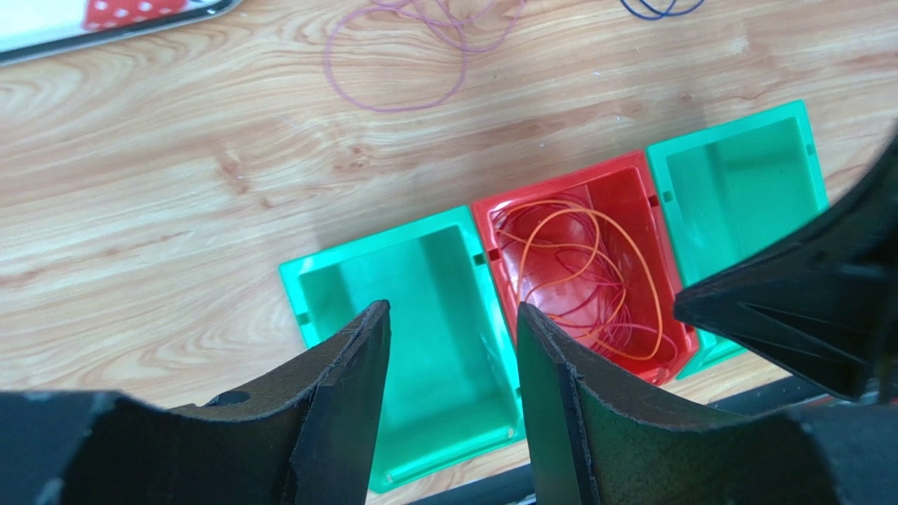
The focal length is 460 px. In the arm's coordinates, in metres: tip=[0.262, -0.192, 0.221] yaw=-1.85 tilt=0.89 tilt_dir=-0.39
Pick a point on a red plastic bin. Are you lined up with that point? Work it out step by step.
Red plastic bin: at (619, 177)
Where the gripper would land if lowered straight down: (421, 281)
Gap right in the image ≈ 0.134 m
Gap up in the image ≈ 0.075 m
Image right, in the arm's axes = (cos(yaw), sin(yaw)) = (cos(-1.85), sin(-1.85)) = (-0.276, -0.961)
Image up, in the arm's axes = (-sin(yaw), cos(yaw)) = (0.961, -0.276)
Move = gap right × image right + gap up × image up = 0.134 × (-0.276, -0.961) + 0.075 × (0.961, -0.276) = (0.035, -0.149) m
Goal = tip + move = (0.262, -0.192) + (0.035, -0.149) = (0.297, -0.341) m
Distance to move = √(0.035² + (-0.149)²) = 0.153 m
Lined up (within 0.02 m)? 0.153 ≥ 0.02, so no
